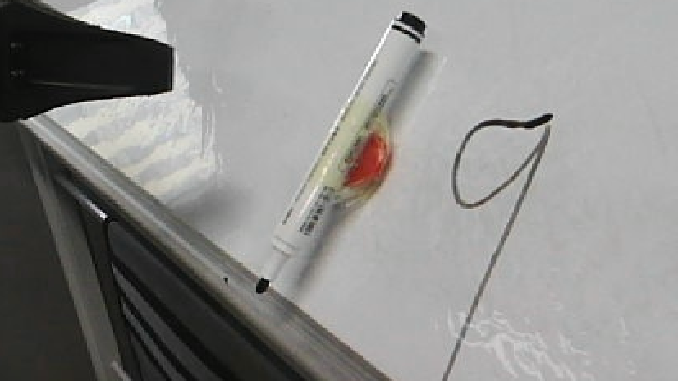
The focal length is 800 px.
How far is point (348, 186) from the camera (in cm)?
35.6
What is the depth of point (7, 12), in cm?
33.2
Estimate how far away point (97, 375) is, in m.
1.101
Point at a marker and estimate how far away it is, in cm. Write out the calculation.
Location: (396, 53)
Endpoints: (261, 292), (416, 18)
Apparent span = √((416 − 261)² + (292 − 18)²) = 315 px
Real span ≈ 14.4 cm
Depth = focal length × real span / apparent span = 800 × 14.4 / 315 = 36.6 cm
